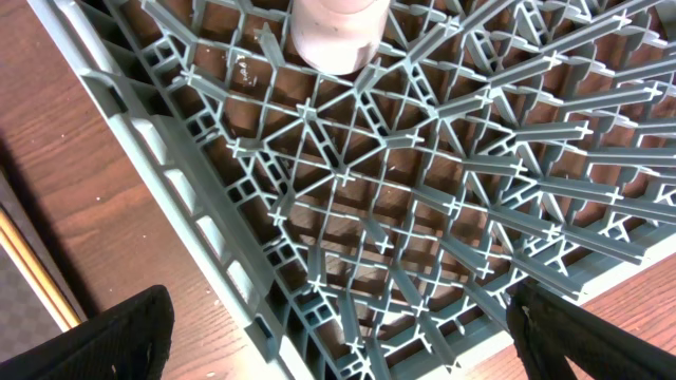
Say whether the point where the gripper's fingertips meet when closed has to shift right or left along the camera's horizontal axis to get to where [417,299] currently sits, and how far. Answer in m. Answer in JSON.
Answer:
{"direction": "right", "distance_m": 0.062}

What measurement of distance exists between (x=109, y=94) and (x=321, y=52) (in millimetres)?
142

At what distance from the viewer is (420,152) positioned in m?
0.313

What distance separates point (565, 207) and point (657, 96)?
0.126m

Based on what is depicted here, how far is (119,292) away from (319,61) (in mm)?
281

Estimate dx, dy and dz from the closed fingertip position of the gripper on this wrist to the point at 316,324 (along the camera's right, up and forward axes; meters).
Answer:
(-0.017, -0.093, 0.226)

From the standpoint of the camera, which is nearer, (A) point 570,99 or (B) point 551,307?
(B) point 551,307

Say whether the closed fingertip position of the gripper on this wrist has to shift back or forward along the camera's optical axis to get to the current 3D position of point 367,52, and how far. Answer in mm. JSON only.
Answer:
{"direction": "forward", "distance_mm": 150}

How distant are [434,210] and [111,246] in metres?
0.304

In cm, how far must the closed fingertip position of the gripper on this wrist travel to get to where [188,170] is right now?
20.6

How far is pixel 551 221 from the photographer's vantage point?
0.323 meters

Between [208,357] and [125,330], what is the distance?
0.301 metres

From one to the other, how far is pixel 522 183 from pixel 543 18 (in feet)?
0.481

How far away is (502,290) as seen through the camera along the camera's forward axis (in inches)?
12.74

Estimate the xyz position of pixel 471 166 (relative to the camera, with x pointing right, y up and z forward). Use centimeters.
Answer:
(12.0, 2.0, 30.0)

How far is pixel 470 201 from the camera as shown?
1.056 ft

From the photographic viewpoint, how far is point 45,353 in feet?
0.199

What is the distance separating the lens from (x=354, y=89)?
293 mm

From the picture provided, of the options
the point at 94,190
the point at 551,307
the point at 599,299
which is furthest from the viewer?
the point at 599,299

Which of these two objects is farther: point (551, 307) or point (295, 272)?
point (295, 272)

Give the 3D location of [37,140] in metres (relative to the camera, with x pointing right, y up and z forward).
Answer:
(-0.265, 0.042, 0.303)

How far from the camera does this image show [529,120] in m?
0.312

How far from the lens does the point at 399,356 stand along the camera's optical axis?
1.127 ft

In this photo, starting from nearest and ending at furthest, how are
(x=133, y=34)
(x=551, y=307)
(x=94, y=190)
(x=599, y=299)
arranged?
(x=551, y=307) < (x=133, y=34) < (x=94, y=190) < (x=599, y=299)

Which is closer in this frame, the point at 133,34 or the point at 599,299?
the point at 133,34

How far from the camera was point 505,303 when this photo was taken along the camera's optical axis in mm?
323

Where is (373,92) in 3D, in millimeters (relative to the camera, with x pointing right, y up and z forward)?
(33, 84, 298)
